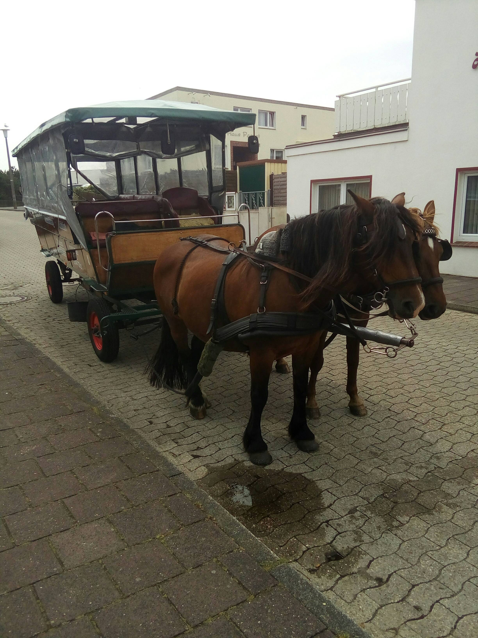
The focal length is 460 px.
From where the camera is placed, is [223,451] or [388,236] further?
[223,451]

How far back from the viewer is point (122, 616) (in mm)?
2004

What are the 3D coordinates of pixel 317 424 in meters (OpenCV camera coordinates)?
(0.66, 0.88, 3.87)

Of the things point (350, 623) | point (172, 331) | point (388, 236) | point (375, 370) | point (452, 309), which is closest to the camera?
point (350, 623)

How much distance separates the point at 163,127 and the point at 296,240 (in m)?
3.99

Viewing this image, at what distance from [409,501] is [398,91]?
10.1 metres

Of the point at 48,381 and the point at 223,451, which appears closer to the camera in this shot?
the point at 223,451

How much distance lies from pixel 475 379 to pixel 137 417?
330 cm

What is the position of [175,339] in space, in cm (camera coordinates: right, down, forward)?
(-59, 19, 430)

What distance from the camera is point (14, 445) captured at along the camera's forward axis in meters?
3.48

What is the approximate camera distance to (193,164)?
6.51 meters

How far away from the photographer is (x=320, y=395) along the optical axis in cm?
445

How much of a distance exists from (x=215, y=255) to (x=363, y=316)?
1.28 metres

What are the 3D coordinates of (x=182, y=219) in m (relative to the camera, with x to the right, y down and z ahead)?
(-0.65, -1.16, 5.35)

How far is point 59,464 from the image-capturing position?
3221 mm

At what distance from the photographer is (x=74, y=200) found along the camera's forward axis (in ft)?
19.9

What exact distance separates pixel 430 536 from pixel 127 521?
5.52 ft

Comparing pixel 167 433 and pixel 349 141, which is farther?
pixel 349 141

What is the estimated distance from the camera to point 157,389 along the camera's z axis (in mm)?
4633

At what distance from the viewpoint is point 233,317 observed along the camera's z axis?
3.32 metres

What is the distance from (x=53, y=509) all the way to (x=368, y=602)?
1.82 meters

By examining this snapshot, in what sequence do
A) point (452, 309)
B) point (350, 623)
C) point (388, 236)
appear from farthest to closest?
point (452, 309), point (388, 236), point (350, 623)

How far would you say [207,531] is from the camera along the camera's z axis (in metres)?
2.53
